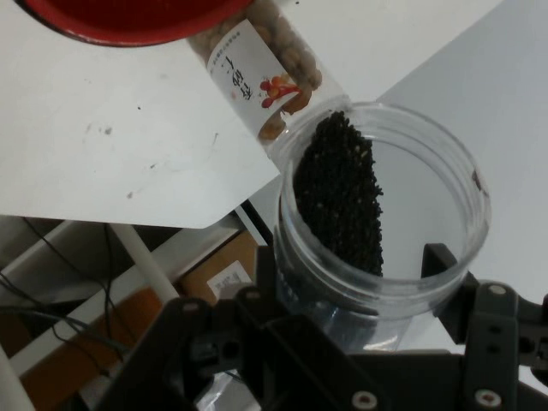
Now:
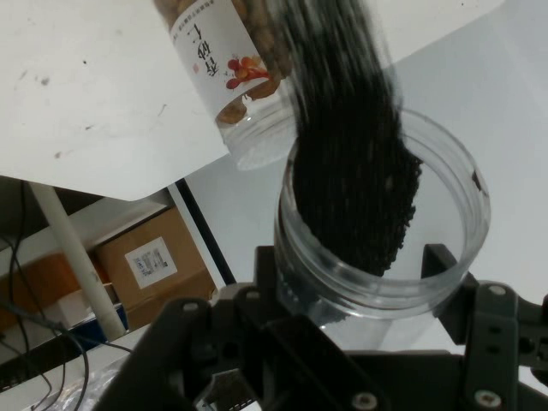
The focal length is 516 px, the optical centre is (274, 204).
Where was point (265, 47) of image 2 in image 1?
[291, 64]
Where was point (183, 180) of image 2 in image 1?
[248, 201]
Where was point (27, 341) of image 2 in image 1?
hidden
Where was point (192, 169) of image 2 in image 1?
[253, 191]
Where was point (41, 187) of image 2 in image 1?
[122, 227]
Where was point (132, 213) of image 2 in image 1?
[207, 241]
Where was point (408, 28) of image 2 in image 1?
[442, 17]
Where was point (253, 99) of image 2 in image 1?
[291, 113]
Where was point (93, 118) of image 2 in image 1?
[155, 156]
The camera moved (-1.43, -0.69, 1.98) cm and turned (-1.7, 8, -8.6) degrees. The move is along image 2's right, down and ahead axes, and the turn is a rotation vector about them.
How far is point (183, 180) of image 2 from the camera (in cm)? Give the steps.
Match in image 1: (248, 201)
Lens distortion: small
Corrected for the turn = (248, 201) rotated by (1.7, -8, 8.6) degrees = (177, 176)
Shift in x = 177 - 183 = -6 px, too small to triangulate
Depth: about 93.0 cm
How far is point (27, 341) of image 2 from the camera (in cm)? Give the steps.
Match in image 1: hidden, so can't triangulate
Depth: about 117.6 cm
